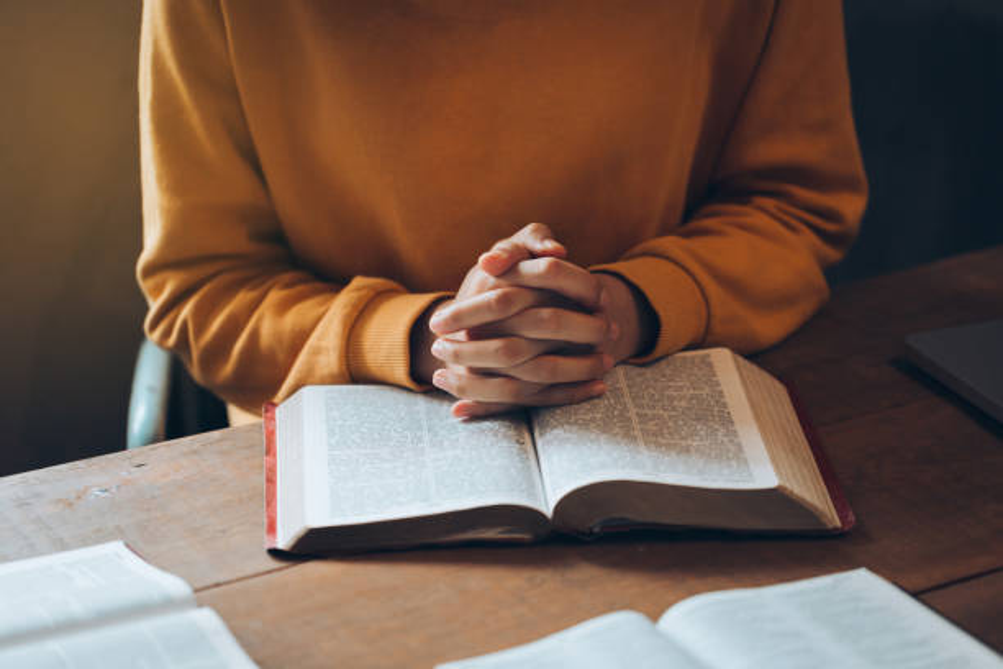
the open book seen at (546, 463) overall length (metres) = 0.288
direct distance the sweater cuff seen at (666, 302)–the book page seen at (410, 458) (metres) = 0.193
